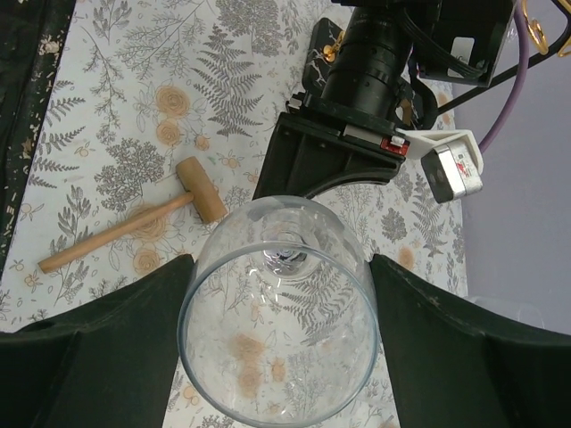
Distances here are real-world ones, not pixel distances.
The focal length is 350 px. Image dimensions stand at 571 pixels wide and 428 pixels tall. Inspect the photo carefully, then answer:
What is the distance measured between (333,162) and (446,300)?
188 millimetres

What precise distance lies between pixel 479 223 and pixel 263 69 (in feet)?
1.68

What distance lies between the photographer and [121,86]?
377mm

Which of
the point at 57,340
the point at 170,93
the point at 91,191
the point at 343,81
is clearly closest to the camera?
the point at 57,340

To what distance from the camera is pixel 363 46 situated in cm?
26.4

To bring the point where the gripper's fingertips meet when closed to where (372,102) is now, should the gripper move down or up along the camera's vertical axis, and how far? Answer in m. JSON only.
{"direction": "up", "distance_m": 0.106}

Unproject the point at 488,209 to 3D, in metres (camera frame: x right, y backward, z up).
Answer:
(0.398, -0.684, 0.016)

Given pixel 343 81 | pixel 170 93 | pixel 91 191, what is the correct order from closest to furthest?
pixel 343 81 < pixel 91 191 < pixel 170 93

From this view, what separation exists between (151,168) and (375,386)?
416 mm

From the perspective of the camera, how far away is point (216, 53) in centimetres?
45.3

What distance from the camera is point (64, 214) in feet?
1.07

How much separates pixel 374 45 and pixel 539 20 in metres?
0.63

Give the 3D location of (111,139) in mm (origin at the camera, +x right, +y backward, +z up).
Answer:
(-180, -361, 81)

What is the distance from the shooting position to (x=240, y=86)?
463 mm

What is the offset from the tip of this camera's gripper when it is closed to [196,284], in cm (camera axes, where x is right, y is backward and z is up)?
(-3.0, 2.5, -0.5)

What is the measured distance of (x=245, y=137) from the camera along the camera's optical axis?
453 millimetres

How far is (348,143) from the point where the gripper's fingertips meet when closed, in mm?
141

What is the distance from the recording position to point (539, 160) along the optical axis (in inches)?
24.59

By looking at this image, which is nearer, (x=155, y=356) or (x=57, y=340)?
(x=57, y=340)

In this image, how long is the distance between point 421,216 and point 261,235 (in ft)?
1.84

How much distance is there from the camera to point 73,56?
0.35m

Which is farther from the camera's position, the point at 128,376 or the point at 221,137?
the point at 221,137

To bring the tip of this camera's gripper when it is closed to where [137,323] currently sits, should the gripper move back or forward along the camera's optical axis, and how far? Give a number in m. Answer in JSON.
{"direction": "back", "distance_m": 0.059}

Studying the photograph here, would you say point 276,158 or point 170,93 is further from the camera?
point 170,93

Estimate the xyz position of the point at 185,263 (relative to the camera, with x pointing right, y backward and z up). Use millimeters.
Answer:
(-39, -136, -18)

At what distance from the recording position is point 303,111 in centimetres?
26.1

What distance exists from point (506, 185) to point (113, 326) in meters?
0.75
